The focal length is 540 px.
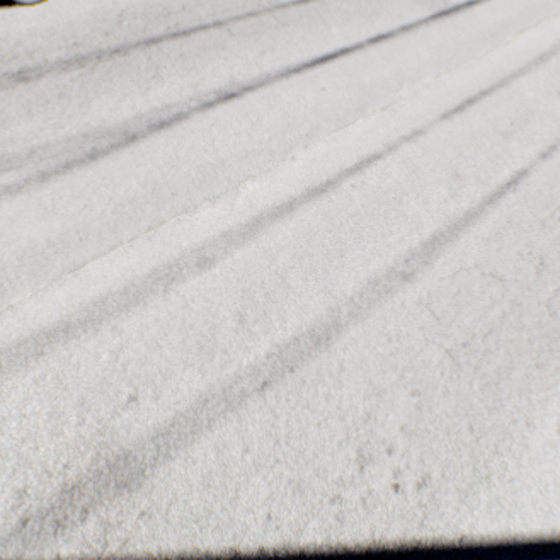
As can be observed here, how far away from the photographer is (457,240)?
529 cm

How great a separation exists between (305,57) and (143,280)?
392 centimetres

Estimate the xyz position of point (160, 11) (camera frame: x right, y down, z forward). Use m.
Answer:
(-1.46, -3.31, 6.39)

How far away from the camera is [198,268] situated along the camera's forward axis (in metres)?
4.34

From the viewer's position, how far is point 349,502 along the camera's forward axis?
3608 millimetres

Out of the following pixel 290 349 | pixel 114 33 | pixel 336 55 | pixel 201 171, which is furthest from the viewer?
pixel 336 55

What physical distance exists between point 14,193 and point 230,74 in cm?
282

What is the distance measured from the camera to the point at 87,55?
5.55 metres

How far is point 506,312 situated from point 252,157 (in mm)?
2729

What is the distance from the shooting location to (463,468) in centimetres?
395

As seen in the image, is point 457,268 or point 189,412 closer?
point 189,412

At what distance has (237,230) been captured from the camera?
4662 mm

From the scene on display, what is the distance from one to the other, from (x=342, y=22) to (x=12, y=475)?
264 inches

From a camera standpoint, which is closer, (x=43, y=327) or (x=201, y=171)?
(x=43, y=327)

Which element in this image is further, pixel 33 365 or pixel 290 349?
pixel 290 349

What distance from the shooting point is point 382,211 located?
207 inches

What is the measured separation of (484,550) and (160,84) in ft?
16.2

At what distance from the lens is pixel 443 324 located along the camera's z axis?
183 inches

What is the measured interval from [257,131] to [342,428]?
3091 millimetres

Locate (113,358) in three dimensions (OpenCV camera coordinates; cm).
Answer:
(-114, 52, 373)

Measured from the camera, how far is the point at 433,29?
7.85 metres

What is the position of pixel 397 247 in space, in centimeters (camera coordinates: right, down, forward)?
(107, -32, 503)

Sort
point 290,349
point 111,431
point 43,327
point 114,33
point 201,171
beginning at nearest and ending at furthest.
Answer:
point 111,431, point 43,327, point 290,349, point 201,171, point 114,33
